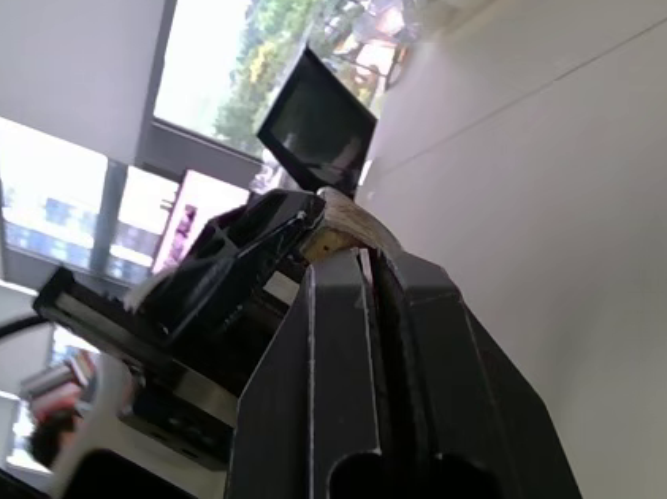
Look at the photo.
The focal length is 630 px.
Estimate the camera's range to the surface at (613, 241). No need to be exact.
about 0.28 m
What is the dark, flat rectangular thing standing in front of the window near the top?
a monitor
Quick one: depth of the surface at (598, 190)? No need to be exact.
about 0.30 m
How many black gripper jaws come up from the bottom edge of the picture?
two
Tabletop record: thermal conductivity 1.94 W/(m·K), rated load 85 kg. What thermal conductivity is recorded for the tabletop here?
The tabletop's recorded thermal conductivity is 1.94 W/(m·K).
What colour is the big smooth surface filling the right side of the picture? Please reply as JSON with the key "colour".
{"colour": "white"}
